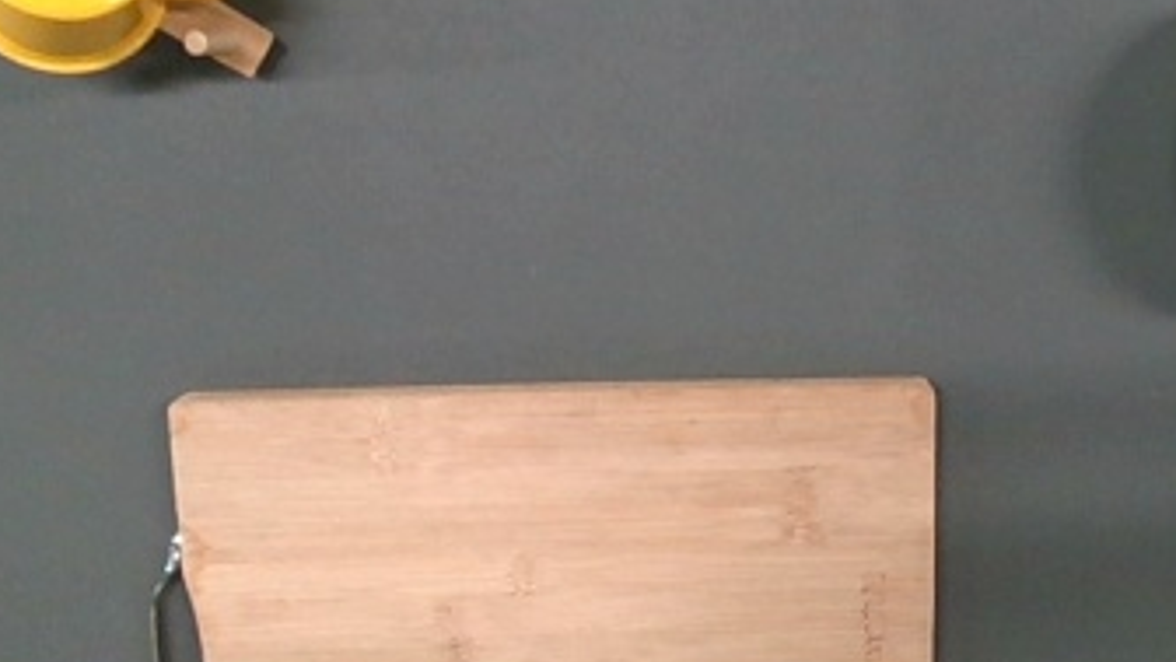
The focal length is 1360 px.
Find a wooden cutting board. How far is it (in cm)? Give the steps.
Location: (575, 635)
Edge pixels: (204, 646), (932, 632)
Apparent size = √((932 − 204)² + (646 − 632)²) = 728 px
True size ≈ 32.5 cm
Distance = focal length × true size ÷ apparent size = 1360 × 32.5 ÷ 728 = 60.7 cm
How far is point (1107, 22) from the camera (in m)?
0.574
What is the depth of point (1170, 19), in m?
0.574
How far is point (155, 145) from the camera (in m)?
0.577
